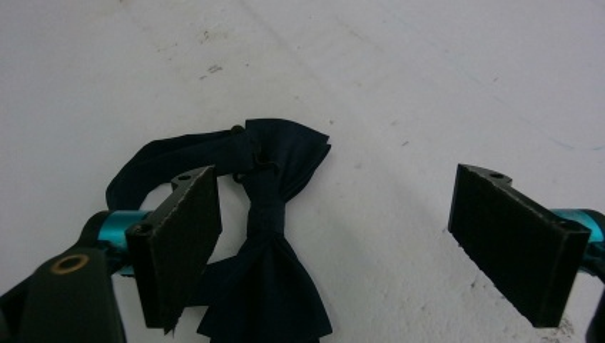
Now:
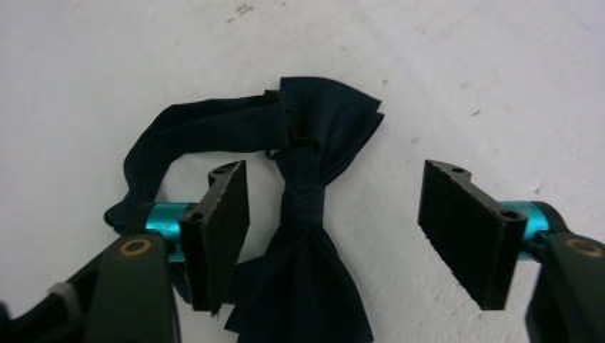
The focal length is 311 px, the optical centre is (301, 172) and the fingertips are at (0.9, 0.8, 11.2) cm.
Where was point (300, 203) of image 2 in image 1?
[263, 215]
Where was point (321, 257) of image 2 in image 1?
[284, 260]
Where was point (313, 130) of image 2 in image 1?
[273, 158]
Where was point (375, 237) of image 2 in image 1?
[331, 247]
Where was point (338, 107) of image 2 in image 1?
[294, 140]
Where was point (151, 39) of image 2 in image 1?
[134, 92]
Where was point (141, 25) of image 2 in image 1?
[125, 81]
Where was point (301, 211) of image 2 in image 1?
[265, 222]
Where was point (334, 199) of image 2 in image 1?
[293, 216]
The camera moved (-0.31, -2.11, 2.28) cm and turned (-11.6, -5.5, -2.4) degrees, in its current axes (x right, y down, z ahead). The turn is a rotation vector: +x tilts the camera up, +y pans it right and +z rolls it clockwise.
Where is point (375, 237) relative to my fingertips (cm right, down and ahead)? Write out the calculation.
Match in image 1: (331, 247)
Lens distortion: small
Without the rotation = (331, 247) rotated by (11.6, 5.5, 2.4) degrees = (358, 185)
Disparity in y = 185 - 237 = -52 px
Pixels from centre = 185 - 172 = 13 px
Depth = (focal length × move down - pixels from centre × move ahead) / disparity = (311 × (-2.11) - 13 × 2.28) / (-52) = (-656.21 - 29.64) / (-52) = -685.85 / (-52) = 13.2 cm
Right of the camera = (x - centre x) × depth / focal length = (375 - 301) × 13.2 / 311 = 3.1 cm
Down from the camera = (y - centre y) × depth / focal length = (237 - 172) × 13.2 / 311 = 2.8 cm
Offset = (right, down, depth) - fingertips = (3.1, 2.8, 13.2) - (0.9, 0.8, 11.2) = (2.2, 2.0, 2.0) cm
Between the fingers? no
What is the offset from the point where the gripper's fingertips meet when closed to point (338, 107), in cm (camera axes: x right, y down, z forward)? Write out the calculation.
Match in image 1: (294, 140)
Lens distortion: small
Without the rotation = (294, 140) rotated by (11.6, 5.5, 2.4) degrees = (327, 74)
Disparity in y = 74 - 107 = -33 px
Pixels from centre = 74 - 172 = -98 px
Depth = (focal length × move down - pixels from centre × move ahead) / disparity = (311 × (-2.11) - (-98) × 2.28) / (-33) = (-656.21 - (-223.44)) / (-33) = -432.77 / (-33) = 13.1 cm
Right of the camera = (x - centre x) × depth / focal length = (338 - 301) × 13.1 / 311 = 1.6 cm
Down from the camera = (y - centre y) × depth / focal length = (107 - 172) × 13.1 / 311 = -2.7 cm
Offset = (right, down, depth) - fingertips = (1.6, -2.7, 13.1) - (0.9, 0.8, 11.2) = (0.7, -3.5, 1.9) cm
Between the fingers? no
